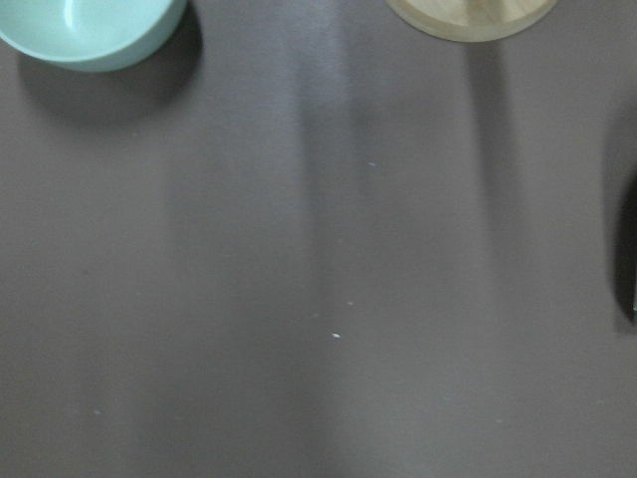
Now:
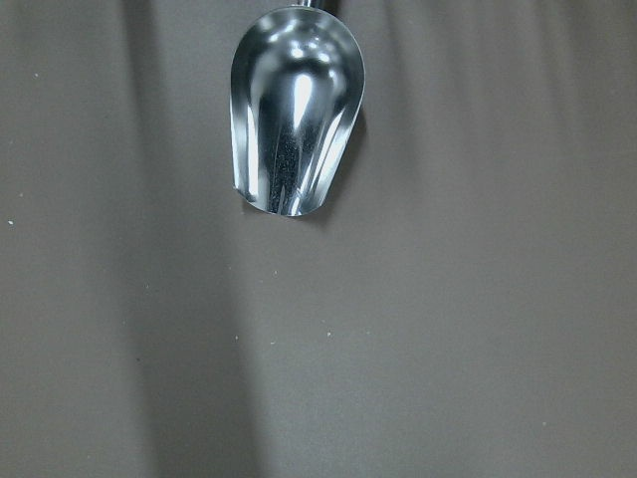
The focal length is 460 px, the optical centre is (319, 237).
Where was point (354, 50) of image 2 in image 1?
out of view
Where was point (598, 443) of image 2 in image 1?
out of view
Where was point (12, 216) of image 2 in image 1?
[342, 328]
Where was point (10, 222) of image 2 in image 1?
[340, 335]
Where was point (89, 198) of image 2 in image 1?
[434, 310]
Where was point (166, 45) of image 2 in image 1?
[525, 136]
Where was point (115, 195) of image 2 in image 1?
[466, 308]
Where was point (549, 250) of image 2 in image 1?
out of view
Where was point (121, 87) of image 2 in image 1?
[473, 182]
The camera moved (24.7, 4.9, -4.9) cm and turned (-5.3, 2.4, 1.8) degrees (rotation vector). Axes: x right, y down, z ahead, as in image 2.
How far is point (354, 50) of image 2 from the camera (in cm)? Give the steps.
In image 1: out of view, so can't triangulate
Depth by eye ≈ 32.3 cm
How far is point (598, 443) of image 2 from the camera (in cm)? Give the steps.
In image 1: out of view, so can't triangulate
Depth by eye ≈ 36.5 cm
